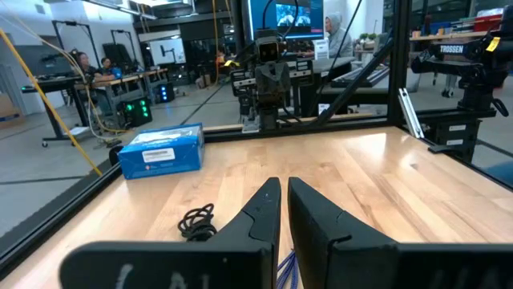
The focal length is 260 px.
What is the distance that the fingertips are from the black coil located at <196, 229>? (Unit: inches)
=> 10.3 inches
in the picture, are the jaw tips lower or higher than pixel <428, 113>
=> lower
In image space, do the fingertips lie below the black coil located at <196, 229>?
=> no
